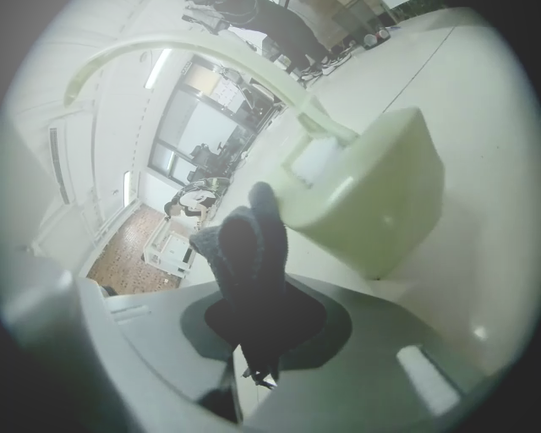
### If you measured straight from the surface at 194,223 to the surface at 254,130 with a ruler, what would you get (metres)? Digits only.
3.41

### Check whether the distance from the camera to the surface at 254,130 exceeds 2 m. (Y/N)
Y

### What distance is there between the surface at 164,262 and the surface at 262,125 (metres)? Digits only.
4.34

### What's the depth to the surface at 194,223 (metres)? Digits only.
3.93

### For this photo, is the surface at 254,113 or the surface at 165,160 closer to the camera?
surface at 254,113

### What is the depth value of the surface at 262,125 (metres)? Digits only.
2.75

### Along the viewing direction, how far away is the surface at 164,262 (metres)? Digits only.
2.70

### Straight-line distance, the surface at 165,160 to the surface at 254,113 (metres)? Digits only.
2.93

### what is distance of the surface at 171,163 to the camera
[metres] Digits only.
3.09

